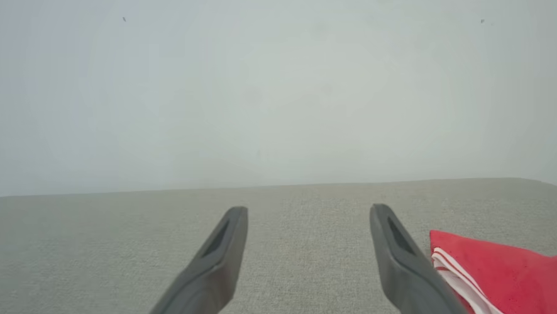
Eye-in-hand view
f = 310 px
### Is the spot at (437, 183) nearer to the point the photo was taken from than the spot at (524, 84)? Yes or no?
Yes.

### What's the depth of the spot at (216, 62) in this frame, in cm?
56.2

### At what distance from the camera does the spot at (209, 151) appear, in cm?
62.0

